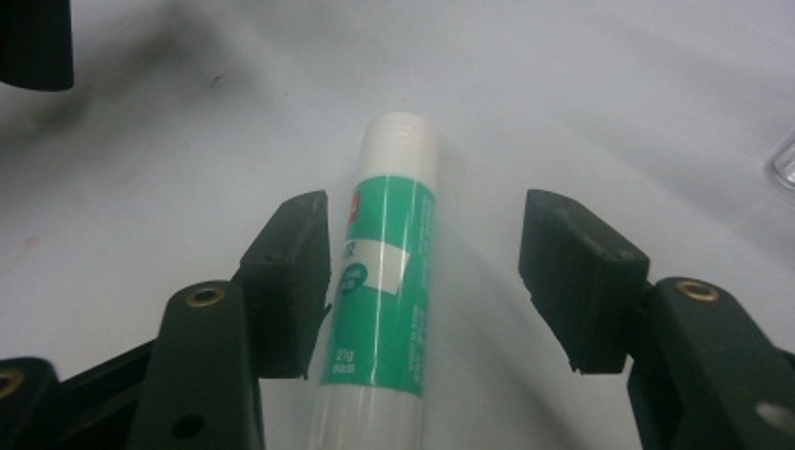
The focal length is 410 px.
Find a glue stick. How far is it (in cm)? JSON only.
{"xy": [368, 407], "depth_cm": 8.7}
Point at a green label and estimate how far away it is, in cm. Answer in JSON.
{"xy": [375, 344], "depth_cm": 9.3}
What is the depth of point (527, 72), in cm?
16.8
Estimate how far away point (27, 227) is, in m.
0.154
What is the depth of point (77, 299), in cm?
13.5
